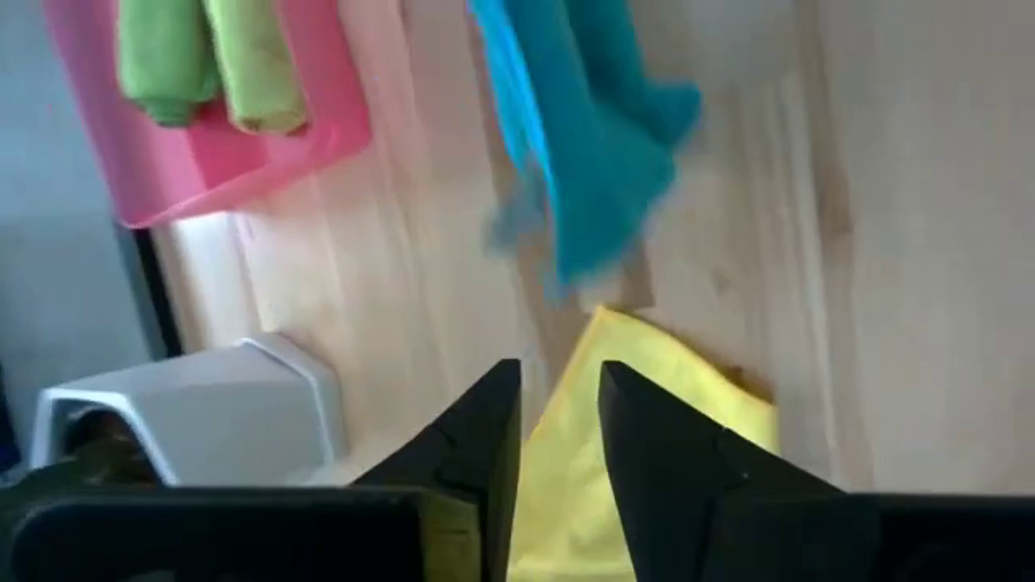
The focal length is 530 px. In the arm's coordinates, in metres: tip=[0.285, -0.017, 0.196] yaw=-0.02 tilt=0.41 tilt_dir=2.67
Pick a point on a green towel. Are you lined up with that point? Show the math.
Green towel: at (167, 63)
Going straight down, the gripper lands at: (673, 270)
Error right in the image ≈ -0.328 m
Error up in the image ≈ 0.132 m
Image right, in the arm's axes = (cos(yaw), sin(yaw)) = (cos(-0.02), sin(-0.02)) = (1.000, -0.020)
Image up, in the arm's axes = (-sin(yaw), cos(yaw)) = (0.020, 1.000)
Move = error right × image right + error up × image up = -0.328 × (1.000, -0.020) + 0.132 × (0.020, 1.000) = (-0.325, 0.139) m
Goal = tip + move = (0.285, -0.017) + (-0.325, 0.139) = (-0.040, 0.122) m
Length of the move = √((-0.325)² + 0.139²) = 0.353 m
Lined up (within 0.02 m)? 0.353 ≥ 0.02, so no
